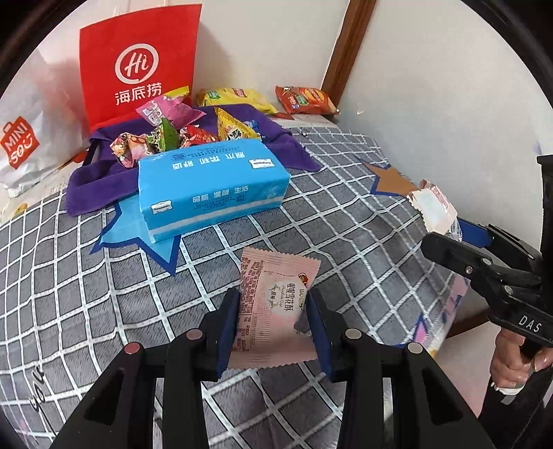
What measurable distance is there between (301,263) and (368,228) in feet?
0.600

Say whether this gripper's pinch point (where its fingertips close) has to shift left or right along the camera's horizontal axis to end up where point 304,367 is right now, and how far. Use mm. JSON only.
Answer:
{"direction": "right", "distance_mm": 27}

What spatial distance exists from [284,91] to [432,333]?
25.33 inches

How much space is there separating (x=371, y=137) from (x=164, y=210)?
0.623 meters

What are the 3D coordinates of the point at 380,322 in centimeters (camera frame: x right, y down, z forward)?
(11.6, 8.8, 19.5)

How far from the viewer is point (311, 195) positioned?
0.289 metres

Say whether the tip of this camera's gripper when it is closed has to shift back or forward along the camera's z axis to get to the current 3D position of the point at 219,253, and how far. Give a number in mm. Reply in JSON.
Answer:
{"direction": "forward", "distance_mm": 77}

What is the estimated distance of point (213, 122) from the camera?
368 millimetres

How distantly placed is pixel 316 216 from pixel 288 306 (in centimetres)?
17.9

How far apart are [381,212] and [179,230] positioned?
278 mm

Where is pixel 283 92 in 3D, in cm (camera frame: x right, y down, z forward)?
(3.0, -42.0, 49.8)

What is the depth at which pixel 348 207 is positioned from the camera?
29.1cm

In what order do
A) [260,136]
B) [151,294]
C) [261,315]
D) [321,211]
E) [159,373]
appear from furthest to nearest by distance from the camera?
[260,136], [321,211], [151,294], [261,315], [159,373]

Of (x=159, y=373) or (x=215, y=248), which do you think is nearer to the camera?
(x=159, y=373)

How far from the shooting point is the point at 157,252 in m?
0.194

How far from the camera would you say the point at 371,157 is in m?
0.421

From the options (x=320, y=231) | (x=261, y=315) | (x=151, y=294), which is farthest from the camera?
(x=320, y=231)

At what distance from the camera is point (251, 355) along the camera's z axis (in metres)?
0.100

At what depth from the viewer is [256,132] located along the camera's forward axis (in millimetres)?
343

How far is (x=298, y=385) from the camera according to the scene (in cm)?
14.6

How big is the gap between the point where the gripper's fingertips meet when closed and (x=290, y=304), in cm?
2.6

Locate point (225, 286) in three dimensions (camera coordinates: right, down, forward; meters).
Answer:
(-0.042, 0.042, 0.187)

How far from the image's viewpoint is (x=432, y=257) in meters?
0.109

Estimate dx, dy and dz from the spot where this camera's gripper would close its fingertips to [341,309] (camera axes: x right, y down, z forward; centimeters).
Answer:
(6.9, 3.4, 6.3)

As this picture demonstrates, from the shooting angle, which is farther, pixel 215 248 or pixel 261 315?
pixel 215 248

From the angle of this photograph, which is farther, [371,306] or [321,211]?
[321,211]
